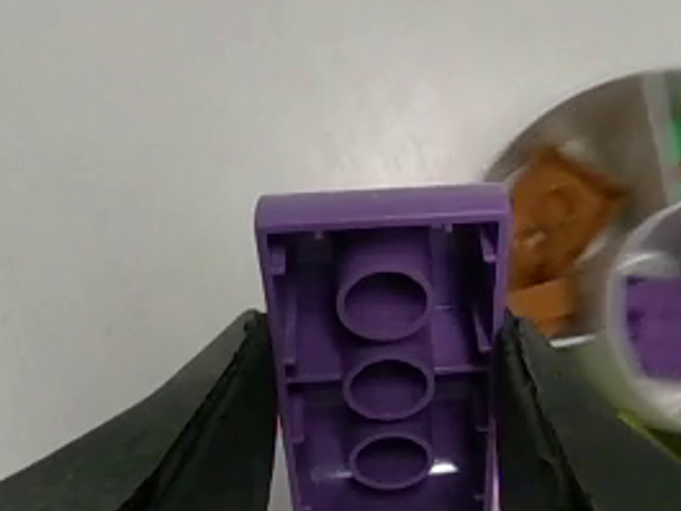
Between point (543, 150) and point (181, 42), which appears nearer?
point (543, 150)

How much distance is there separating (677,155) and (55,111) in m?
0.225

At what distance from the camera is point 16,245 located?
37.3 cm

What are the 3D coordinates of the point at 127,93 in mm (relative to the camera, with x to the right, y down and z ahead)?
(-78, -60, 379)

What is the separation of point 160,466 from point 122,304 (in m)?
0.284

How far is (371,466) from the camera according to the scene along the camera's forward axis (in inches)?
6.02

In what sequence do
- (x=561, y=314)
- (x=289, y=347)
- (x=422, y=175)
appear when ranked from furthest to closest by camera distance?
(x=422, y=175)
(x=561, y=314)
(x=289, y=347)

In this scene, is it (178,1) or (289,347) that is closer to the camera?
(289,347)

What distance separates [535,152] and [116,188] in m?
0.165

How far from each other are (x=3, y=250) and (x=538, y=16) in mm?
215

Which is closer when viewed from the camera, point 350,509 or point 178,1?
point 350,509

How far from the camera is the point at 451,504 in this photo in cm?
15.9

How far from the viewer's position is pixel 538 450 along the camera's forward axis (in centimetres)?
9.5

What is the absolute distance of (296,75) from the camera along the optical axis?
1.238 ft

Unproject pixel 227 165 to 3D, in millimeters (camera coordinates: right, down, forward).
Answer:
(-41, -33, 374)

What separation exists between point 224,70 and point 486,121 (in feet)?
0.326

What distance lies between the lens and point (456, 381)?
147 mm

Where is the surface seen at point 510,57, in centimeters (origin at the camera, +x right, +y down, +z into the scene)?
(6.4, -7.5, 37.5)

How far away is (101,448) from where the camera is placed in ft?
0.318

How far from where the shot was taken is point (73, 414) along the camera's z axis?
36.4 centimetres

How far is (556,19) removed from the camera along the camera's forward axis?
0.376m

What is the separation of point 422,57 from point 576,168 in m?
0.116

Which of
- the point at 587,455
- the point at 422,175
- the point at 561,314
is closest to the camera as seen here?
the point at 587,455
